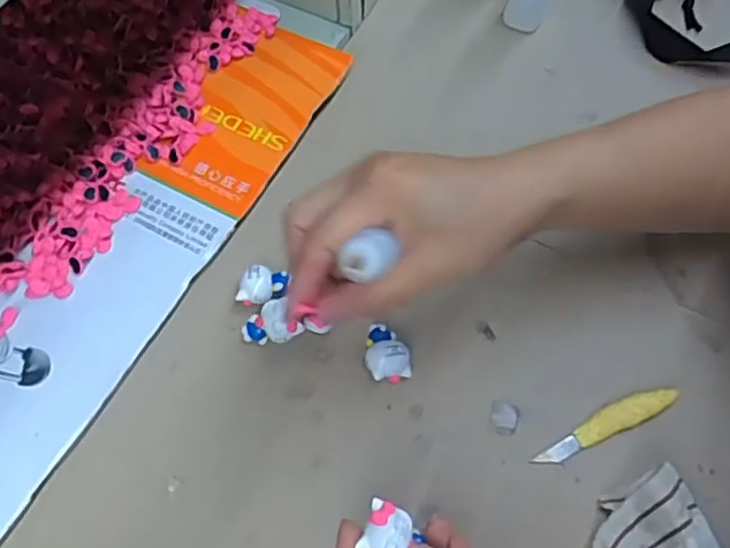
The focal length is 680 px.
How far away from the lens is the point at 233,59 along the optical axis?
0.50m

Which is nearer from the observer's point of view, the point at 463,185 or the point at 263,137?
the point at 463,185

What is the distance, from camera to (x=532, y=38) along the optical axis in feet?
1.79

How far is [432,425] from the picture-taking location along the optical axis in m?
0.39

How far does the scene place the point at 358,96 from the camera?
1.810ft

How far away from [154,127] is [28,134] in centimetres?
8.3

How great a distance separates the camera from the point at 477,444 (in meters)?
0.39

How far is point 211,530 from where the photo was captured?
0.37 meters

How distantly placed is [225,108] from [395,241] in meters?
0.24

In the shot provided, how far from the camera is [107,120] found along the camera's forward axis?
466mm

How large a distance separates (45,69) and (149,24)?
0.262 feet

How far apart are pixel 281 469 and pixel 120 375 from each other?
0.354 feet

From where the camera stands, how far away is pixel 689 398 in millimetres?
398

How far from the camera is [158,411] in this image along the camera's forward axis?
392 mm

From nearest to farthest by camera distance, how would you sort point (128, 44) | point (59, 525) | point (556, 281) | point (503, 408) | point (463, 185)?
point (463, 185) < point (59, 525) < point (503, 408) < point (556, 281) < point (128, 44)

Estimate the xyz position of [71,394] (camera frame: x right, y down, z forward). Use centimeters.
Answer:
(-16.7, 6.9, 38.6)

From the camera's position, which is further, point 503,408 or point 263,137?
point 263,137

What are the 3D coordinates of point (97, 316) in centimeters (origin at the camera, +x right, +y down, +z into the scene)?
(-16.1, 2.5, 40.7)

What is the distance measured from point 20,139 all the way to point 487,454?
362 mm

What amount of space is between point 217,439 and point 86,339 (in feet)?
0.32

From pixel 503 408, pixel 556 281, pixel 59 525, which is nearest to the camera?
pixel 59 525

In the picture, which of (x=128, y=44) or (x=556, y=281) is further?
(x=128, y=44)

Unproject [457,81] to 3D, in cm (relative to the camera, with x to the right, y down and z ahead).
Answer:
(7.5, -15.7, 55.0)
